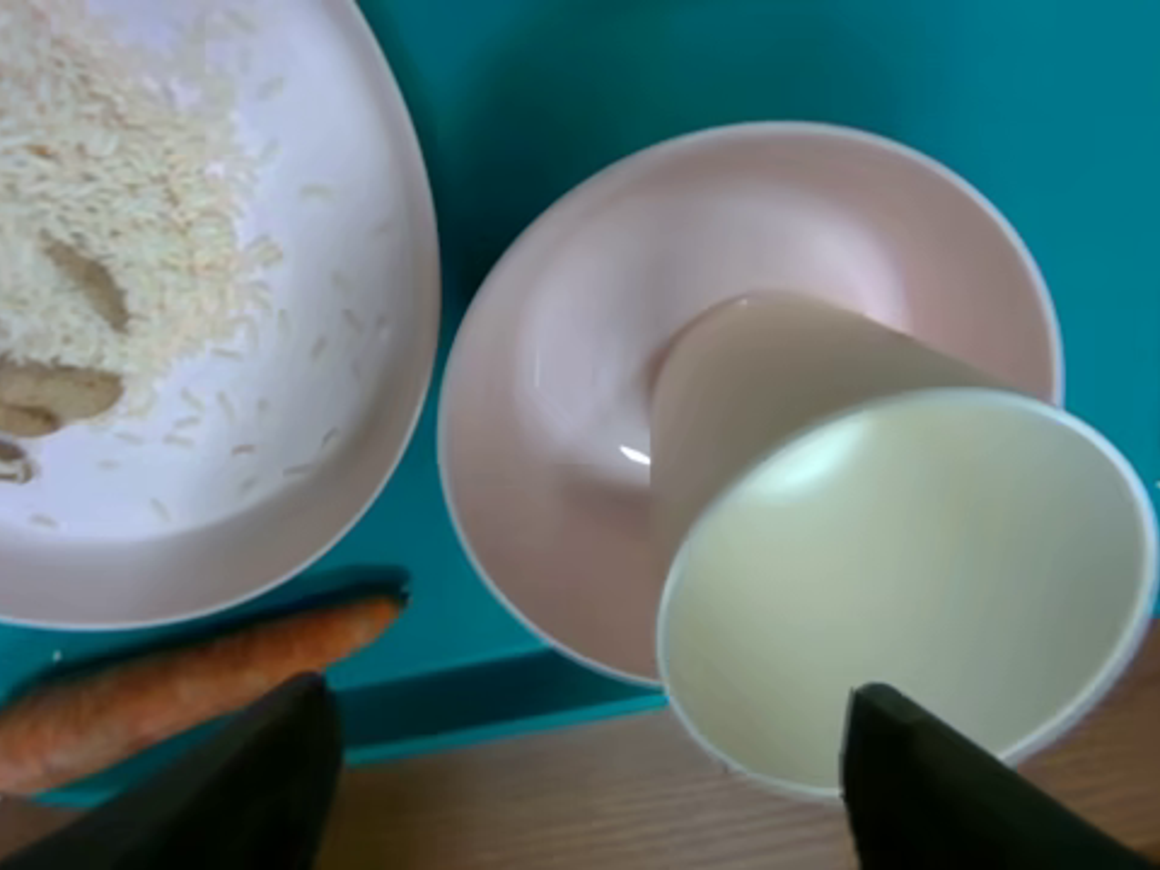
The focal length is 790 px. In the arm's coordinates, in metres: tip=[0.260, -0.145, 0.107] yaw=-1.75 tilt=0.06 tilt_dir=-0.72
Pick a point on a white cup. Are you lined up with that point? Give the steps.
White cup: at (907, 520)
Going straight down, the gripper lands at: (576, 404)
Gap right in the picture ≈ 0.069 m
Gap up in the picture ≈ -0.012 m
Picture right, in the arm's axes = (cos(yaw), sin(yaw)) = (cos(-1.75), sin(-1.75)) = (-0.178, -0.984)
Picture up, in the arm's axes = (-sin(yaw), cos(yaw)) = (0.984, -0.178)
Move = gap right × picture right + gap up × picture up = 0.069 × (-0.178, -0.984) + (-0.012) × (0.984, -0.178) = (-0.024, -0.066) m
Goal = tip + move = (0.260, -0.145) + (-0.024, -0.066) = (0.236, -0.211) m
Length of the move = √((-0.024)² + (-0.066)²) = 0.070 m
Lined up (within 0.02 m)? 0.070 ≥ 0.02, so no
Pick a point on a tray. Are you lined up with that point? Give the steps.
Tray: at (1030, 88)
Going straight down, the gripper lands at: (576, 404)
Gap right in the picture ≈ 0.098 m
Gap up in the picture ≈ 0.073 m
Picture right, in the arm's axes = (cos(yaw), sin(yaw)) = (cos(-1.75), sin(-1.75)) = (-0.178, -0.984)
Picture up, in the arm's axes = (-sin(yaw), cos(yaw)) = (0.984, -0.178)
Move = gap right × picture right + gap up × picture up = 0.098 × (-0.178, -0.984) + 0.073 × (0.984, -0.178) = (0.054, -0.109) m
Goal = tip + move = (0.260, -0.145) + (0.054, -0.109) = (0.314, -0.254) m
Length of the move = √(0.054² + (-0.109)²) = 0.122 m
Lined up (within 0.02 m)? 0.122 ≥ 0.02, so no
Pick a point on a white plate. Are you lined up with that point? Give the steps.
White plate: at (170, 518)
Going straight down, the gripper lands at: (576, 404)
Gap right in the picture ≈ -0.106 m
Gap up in the picture ≈ -0.032 m
Picture right, in the arm's axes = (cos(yaw), sin(yaw)) = (cos(-1.75), sin(-1.75)) = (-0.178, -0.984)
Picture up, in the arm's axes = (-sin(yaw), cos(yaw)) = (0.984, -0.178)
Move = gap right × picture right + gap up × picture up = -0.106 × (-0.178, -0.984) + (-0.032) × (0.984, -0.178) = (-0.013, 0.110) m
Goal = tip + move = (0.260, -0.145) + (-0.013, 0.110) = (0.247, -0.035) m
Length of the move = √((-0.013)² + 0.110²) = 0.111 m
Lined up (within 0.02 m)? 0.111 ≥ 0.02, so no
